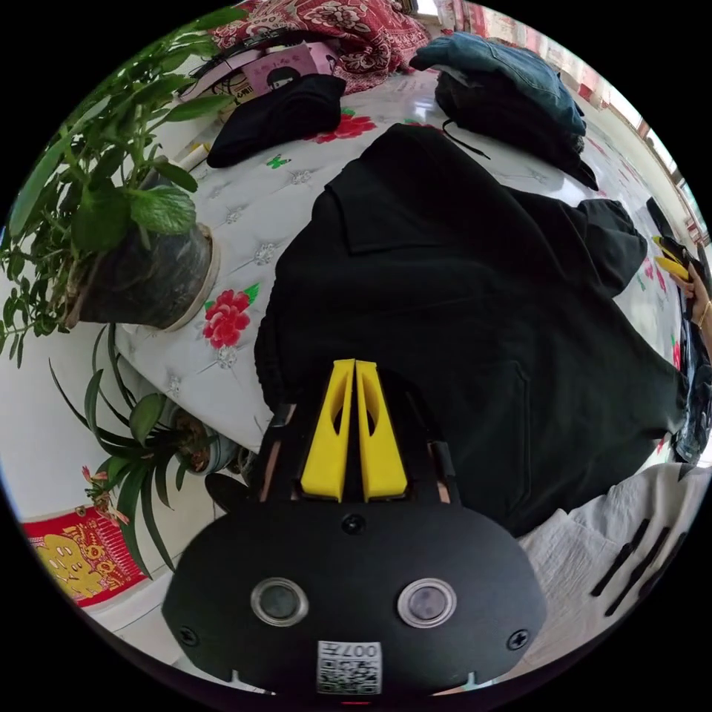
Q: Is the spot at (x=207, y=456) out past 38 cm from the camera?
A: yep
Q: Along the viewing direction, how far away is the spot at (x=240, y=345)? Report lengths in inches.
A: 9.2 in from the camera.
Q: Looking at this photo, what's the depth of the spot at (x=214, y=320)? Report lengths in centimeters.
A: I'd say 24.5 cm.
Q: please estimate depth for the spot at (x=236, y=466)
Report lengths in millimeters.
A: 772 mm, roughly.
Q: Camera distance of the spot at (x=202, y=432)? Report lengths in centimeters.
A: The camera is 57.7 cm from the spot at (x=202, y=432).
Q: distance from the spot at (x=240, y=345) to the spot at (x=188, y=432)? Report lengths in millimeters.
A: About 653 mm, straight-line.
